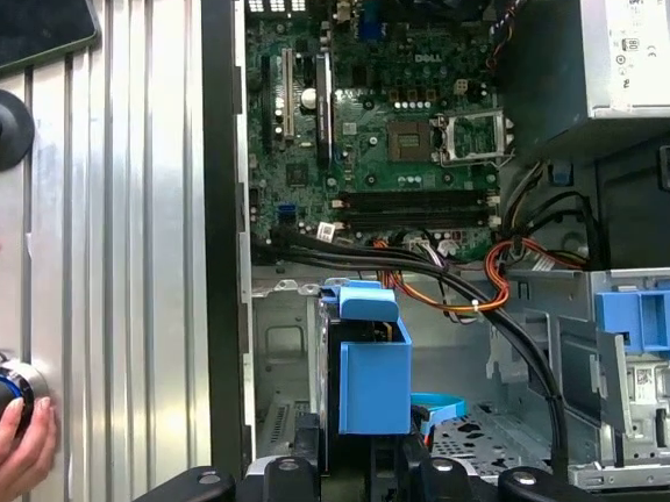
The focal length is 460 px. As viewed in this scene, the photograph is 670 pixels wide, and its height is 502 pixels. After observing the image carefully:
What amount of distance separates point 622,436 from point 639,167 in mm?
236

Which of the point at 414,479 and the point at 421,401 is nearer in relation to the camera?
the point at 414,479

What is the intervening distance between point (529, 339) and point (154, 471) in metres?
0.368

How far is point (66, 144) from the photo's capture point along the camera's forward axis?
17.73 inches

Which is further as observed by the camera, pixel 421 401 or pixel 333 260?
pixel 333 260

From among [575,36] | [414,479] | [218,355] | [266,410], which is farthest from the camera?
[266,410]

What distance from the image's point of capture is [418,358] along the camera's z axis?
1.505 feet

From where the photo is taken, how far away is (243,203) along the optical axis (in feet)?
0.954

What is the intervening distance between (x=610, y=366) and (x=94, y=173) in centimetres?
46.4

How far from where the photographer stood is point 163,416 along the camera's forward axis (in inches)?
17.39

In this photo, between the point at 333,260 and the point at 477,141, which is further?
the point at 477,141

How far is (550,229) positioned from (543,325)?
0.132 m

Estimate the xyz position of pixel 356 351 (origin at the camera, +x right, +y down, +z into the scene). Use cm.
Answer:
(0.6, 2.8, 12.7)

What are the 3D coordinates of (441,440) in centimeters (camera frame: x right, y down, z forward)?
(8.8, 15.8, 38.1)

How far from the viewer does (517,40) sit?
1.353 feet

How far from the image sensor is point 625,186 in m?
0.424

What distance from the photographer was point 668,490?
298 millimetres

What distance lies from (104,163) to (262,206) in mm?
166

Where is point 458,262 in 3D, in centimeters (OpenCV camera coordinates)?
(12.0, 1.1, 44.5)

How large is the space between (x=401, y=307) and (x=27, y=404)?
36.1cm

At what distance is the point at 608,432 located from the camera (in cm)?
30.1

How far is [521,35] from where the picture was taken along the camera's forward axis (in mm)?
404

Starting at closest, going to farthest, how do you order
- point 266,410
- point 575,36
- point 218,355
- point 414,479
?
point 414,479 < point 218,355 < point 575,36 < point 266,410
